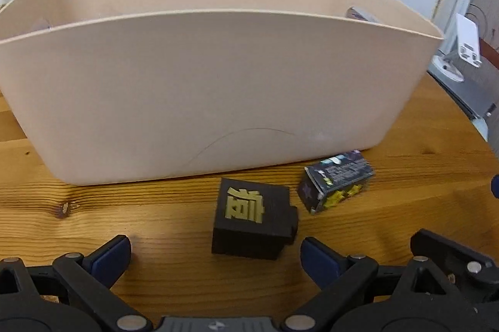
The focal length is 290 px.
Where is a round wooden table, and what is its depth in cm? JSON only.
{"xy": [5, 189], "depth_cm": 17.7}
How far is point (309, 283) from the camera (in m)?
0.15
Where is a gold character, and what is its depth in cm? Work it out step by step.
Position in the image: (255, 208)
Edges: (226, 202), (264, 207)
Span in the image = √((264 − 226)² + (207 − 202)²) = 38 px
True span ≈ 1.9 cm
Depth = focal length × true span / span in the image = 290 × 1.9 / 38 = 14.5 cm
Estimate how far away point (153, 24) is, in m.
0.10
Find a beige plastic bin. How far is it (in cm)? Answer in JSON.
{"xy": [200, 85], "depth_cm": 12.4}
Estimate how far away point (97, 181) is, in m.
0.17
